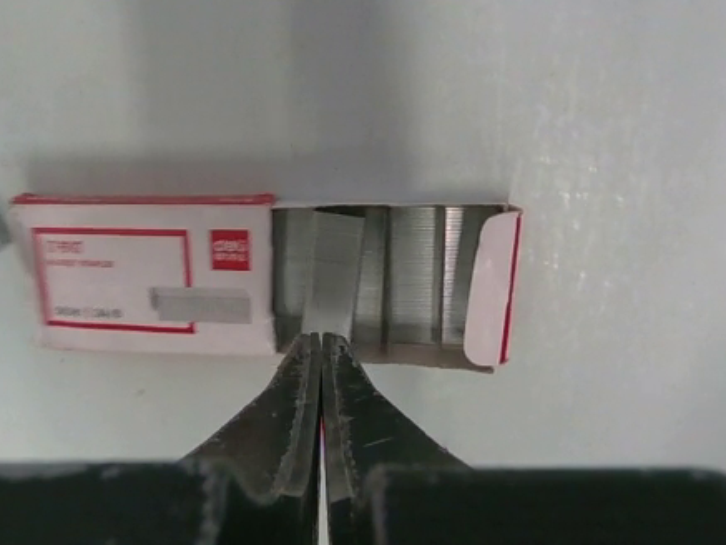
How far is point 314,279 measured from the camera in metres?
0.17

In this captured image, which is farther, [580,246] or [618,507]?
[580,246]

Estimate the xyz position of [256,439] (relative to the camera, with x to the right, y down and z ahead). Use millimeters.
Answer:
(-14, 22, 85)

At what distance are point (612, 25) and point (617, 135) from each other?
0.02 metres

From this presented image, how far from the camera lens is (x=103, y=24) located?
0.518ft

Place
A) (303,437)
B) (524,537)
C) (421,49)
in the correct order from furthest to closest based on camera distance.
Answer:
(421,49)
(303,437)
(524,537)

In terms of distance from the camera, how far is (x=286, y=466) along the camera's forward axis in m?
0.08

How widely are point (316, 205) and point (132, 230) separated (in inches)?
1.86

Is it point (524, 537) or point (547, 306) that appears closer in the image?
point (524, 537)

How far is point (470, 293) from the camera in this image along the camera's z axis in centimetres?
16.1

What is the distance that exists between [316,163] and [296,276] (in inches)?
1.14

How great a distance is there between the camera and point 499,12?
149mm

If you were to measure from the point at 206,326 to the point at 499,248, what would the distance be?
0.07 meters

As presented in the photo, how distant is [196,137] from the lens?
163mm

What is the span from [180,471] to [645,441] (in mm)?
166

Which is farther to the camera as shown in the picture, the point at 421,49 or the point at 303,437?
the point at 421,49

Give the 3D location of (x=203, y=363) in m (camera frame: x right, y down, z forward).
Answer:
(-0.045, 0.025, 0.181)

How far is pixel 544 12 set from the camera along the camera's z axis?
14.8cm

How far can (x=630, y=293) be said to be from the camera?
6.43 inches

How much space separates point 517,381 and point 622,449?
0.03 m

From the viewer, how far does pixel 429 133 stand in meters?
0.16

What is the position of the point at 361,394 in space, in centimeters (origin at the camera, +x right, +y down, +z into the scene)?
(0.0, 1.9, 10.4)

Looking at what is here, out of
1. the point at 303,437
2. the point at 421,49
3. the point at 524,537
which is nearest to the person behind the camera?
the point at 524,537
